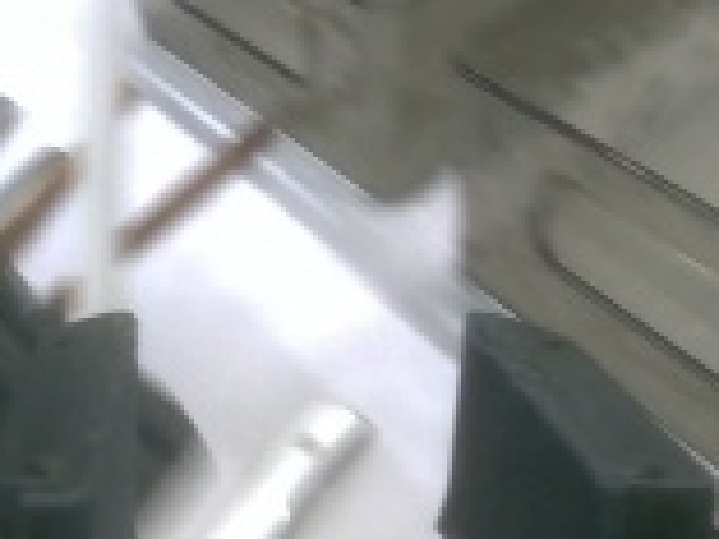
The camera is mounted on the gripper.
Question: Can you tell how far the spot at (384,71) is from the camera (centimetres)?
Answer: Approx. 28.9 centimetres

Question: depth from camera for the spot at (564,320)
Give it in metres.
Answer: Approx. 0.278 metres

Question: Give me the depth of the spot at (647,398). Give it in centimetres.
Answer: Approx. 26.7 centimetres

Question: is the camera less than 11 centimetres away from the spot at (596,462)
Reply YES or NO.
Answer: YES

